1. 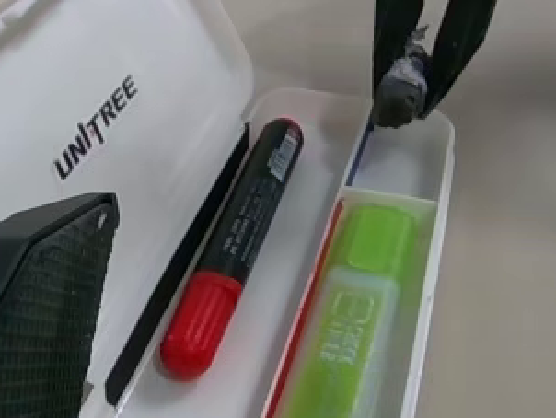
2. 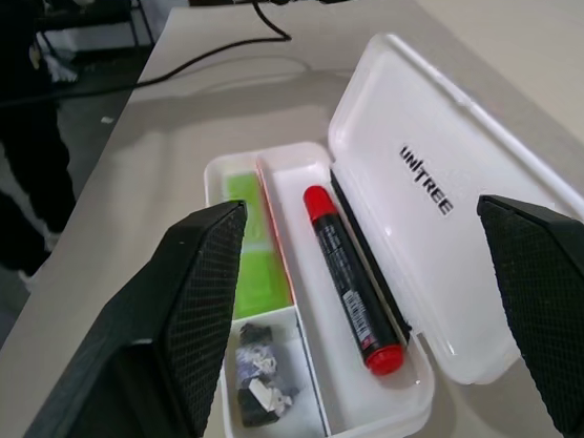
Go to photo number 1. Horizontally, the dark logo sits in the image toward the left.
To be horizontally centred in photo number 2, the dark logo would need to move left.
